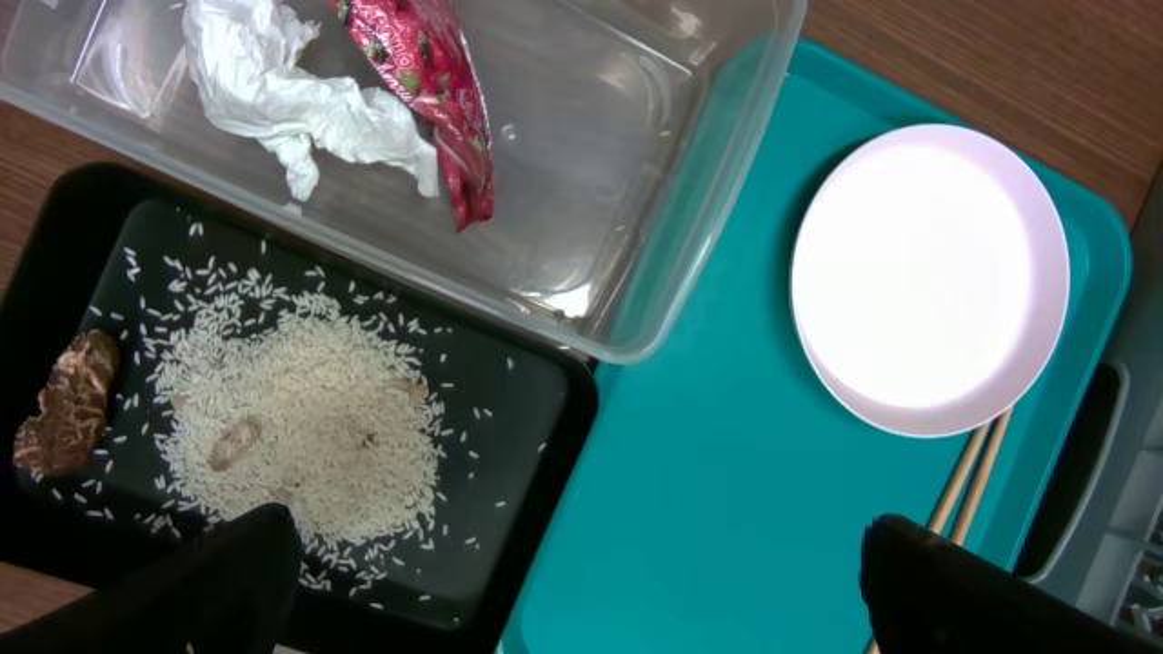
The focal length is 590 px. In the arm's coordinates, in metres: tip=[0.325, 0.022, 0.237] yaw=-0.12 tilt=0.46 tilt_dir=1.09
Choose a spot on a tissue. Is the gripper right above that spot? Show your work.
Tissue: at (293, 91)
Spot straight below the gripper: (509, 375)
Offset right in the picture: about -0.101 m
Offset up in the picture: about 0.137 m
Picture right, in the arm's axes = (cos(yaw), sin(yaw)) = (cos(-0.12), sin(-0.12)) = (0.993, -0.120)
Picture up, in the arm's axes = (-sin(yaw), cos(yaw)) = (0.120, 0.993)
Move = offset right * picture right + offset up * picture up = -0.101 * (0.993, -0.120) + 0.137 * (0.120, 0.993) = (-0.084, 0.148) m
Target = tip + move = (0.325, 0.022) + (-0.084, 0.148) = (0.241, 0.170) m
Distance to move = sqrt((-0.084)^2 + 0.148^2) = 0.170 m
Lined up (within 0.02 m)? 0.170 >= 0.02, so no
